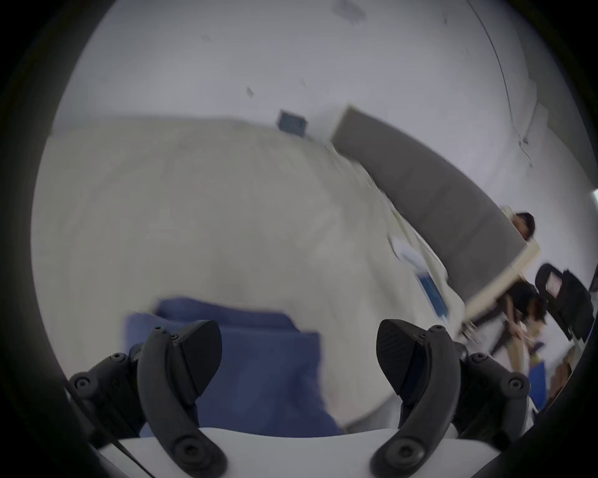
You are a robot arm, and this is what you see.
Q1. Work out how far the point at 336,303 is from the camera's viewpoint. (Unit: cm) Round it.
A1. 28

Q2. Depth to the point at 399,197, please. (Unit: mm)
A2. 612

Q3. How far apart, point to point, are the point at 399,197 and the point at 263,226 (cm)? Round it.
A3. 56

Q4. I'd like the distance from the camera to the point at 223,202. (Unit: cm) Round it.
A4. 32

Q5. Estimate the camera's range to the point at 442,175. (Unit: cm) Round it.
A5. 45

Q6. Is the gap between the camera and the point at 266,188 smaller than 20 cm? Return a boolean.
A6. false

